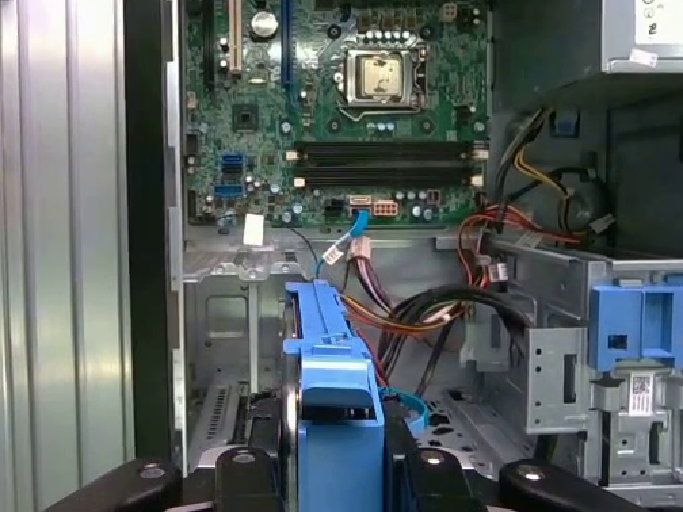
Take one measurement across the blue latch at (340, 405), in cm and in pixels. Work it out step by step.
Real size ≈ 1.9 cm
Endpoints: (300, 409), (379, 402)
Size in pixels = sqrt((379 - 300)^2 + (409 - 402)^2) = 79 px
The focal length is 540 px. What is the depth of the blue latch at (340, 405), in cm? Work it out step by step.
Depth = focal length * real size / size in pixels = 540 * 1.9 / 79 = 13.0 cm
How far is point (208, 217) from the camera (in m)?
0.429
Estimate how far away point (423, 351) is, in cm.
45.3
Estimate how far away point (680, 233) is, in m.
0.356
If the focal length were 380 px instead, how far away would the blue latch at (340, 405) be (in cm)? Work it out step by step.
Depth = focal length * real size / size in pixels = 380 * 1.9 / 79 = 9.1 cm
